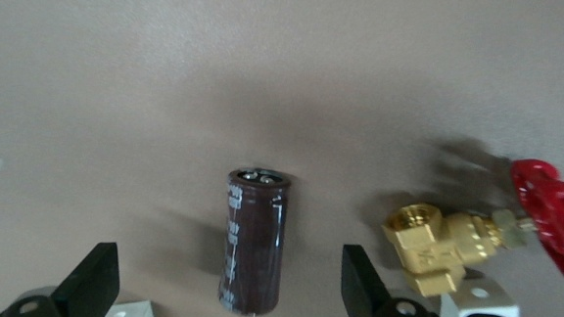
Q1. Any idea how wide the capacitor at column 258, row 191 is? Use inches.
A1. 1.0

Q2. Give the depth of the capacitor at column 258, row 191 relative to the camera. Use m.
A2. 0.165

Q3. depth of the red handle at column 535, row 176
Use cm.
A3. 15.1

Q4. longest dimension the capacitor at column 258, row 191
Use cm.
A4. 6.7

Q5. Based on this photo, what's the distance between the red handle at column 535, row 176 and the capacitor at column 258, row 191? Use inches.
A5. 4.4

